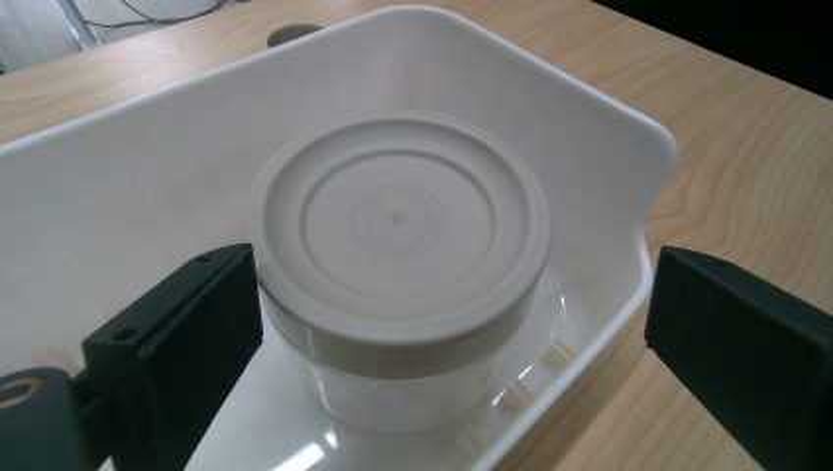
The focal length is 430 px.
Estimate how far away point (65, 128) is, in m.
0.124
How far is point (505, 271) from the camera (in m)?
0.100
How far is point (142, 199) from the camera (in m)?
0.149
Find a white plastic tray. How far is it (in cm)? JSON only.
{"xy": [126, 183], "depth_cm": 14.2}
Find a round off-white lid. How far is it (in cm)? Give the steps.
Pixel: (397, 210)
Edge pixels: (261, 286), (545, 201)
Span in the image = sqrt((545 - 261)^2 + (286 - 201)^2) = 296 px
Actual span: about 7.3 cm
Distance = focal length * actual span / span in the image = 430 * 7.3 / 296 = 10.6 cm
